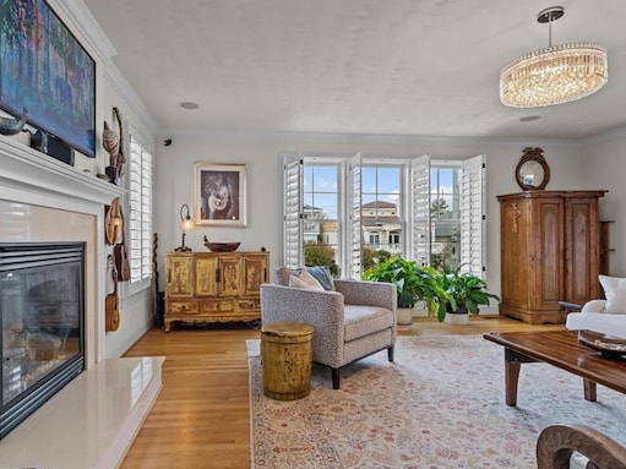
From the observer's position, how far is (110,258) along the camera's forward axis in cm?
290

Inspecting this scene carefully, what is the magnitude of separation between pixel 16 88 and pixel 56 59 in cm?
50

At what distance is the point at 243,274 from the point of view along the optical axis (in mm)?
4331

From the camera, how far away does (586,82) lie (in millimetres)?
2412

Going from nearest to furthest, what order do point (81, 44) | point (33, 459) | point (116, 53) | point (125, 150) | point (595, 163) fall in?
point (33, 459) → point (81, 44) → point (116, 53) → point (125, 150) → point (595, 163)

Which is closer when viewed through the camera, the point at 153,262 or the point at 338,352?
the point at 338,352

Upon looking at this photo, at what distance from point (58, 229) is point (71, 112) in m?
0.73

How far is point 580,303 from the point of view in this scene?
4.93 meters

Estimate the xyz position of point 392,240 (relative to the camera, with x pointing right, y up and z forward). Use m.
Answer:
(1.12, -0.09, 5.41)

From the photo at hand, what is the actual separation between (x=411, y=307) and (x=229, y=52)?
346cm

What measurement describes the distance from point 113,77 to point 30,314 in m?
2.13

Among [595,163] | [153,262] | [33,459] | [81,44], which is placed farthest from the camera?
[595,163]

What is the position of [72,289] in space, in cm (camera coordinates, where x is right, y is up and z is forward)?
(-151, -35, 220)

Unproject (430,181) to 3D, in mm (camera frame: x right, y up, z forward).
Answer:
(1580, 713, 5173)

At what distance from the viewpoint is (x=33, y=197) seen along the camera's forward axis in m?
1.67

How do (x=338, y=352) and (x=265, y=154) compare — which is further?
(x=265, y=154)

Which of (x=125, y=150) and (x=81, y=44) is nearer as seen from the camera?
(x=81, y=44)

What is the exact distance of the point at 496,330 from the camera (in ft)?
15.0

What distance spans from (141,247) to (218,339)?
4.23ft

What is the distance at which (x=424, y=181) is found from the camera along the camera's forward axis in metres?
5.03

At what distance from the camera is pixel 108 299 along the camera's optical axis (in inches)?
112

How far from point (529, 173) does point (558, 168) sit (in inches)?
17.7

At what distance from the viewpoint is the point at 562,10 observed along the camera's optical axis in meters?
2.42
